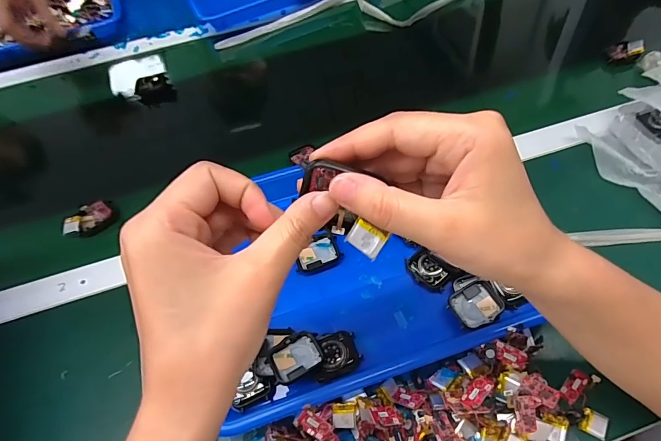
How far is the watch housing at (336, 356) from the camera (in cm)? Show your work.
Edge pixels: (338, 331), (338, 378)
Real size ≈ 4.0 cm
Size in the image = 378 - 331 = 47 px
Focal length ≈ 390 px
Depth = focal length * real size / size in the image = 390 * 4.0 / 47 = 33.2 cm
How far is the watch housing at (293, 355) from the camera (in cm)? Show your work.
Edge pixels: (272, 370), (318, 344)
Real size ≈ 4.4 cm
Size in the image = sqrt((318 - 272)^2 + (370 - 344)^2) = 53 px
Depth = focal length * real size / size in the image = 390 * 4.4 / 53 = 32.4 cm
